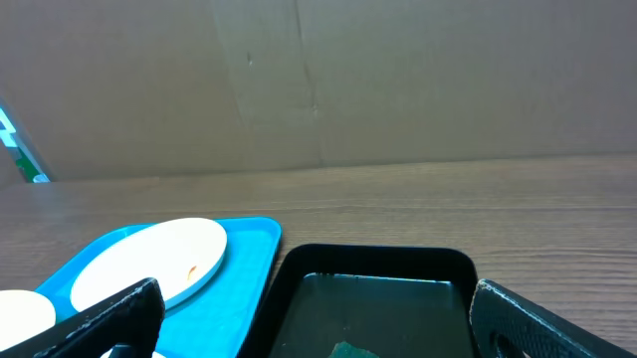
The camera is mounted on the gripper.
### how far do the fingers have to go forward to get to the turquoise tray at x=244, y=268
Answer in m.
0.246

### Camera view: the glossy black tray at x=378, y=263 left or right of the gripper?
right

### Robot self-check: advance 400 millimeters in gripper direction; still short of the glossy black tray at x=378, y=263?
no

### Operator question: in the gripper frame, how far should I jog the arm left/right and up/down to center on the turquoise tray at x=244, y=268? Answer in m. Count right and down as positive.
(-0.090, 0.199)

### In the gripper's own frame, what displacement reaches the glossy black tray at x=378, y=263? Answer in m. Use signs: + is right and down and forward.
(0.066, 0.157, 0.207)

